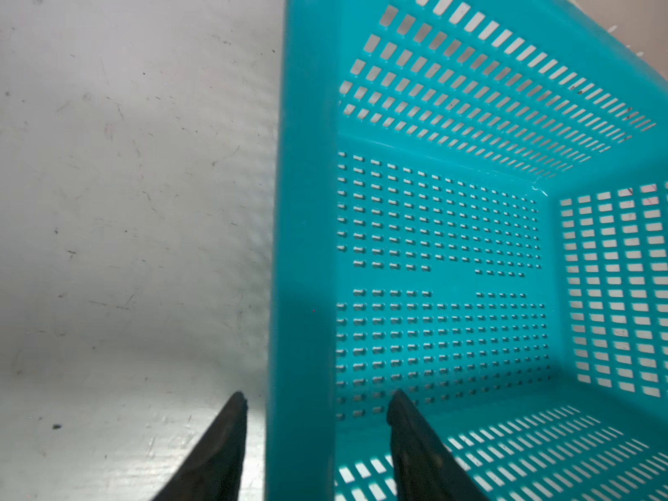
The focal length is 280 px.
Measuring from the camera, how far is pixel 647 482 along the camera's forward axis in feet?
0.59

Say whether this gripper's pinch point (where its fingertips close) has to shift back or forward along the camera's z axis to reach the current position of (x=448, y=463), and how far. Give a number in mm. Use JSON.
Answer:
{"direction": "back", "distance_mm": 27}

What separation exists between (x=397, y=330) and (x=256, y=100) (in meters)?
0.17

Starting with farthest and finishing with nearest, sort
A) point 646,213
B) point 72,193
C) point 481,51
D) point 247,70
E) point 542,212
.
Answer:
point 542,212 → point 646,213 → point 247,70 → point 481,51 → point 72,193

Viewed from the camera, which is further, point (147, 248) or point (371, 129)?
point (371, 129)

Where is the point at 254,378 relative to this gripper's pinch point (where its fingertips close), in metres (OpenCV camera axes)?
(-0.039, 0.019, 0.065)

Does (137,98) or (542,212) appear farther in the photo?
(542,212)

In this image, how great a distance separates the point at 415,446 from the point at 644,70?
246 mm

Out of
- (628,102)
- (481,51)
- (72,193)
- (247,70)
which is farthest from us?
(628,102)

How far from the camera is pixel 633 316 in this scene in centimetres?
24.9

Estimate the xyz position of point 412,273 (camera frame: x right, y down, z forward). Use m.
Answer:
(0.057, 0.016, 0.213)

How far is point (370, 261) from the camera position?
0.20 metres

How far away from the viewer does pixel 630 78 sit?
181mm

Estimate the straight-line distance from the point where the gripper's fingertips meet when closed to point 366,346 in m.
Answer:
0.10

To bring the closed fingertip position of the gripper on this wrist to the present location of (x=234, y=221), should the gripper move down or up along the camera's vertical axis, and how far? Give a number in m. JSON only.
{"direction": "up", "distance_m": 0.065}

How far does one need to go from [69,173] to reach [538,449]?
0.30 metres

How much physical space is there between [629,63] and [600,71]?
1.7cm

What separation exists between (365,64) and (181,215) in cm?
12.6

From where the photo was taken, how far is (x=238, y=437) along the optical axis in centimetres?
8.3

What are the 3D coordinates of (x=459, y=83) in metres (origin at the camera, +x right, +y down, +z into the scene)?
(0.075, -0.095, 0.173)

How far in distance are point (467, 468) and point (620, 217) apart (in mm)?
241

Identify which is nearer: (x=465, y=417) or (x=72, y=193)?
(x=72, y=193)

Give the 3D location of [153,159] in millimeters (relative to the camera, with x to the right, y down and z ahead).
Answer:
(-98, -46, 146)

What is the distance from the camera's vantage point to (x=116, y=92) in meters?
0.14

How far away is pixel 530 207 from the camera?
0.955ft

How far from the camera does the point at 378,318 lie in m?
0.20

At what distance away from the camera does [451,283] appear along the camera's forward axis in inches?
9.05
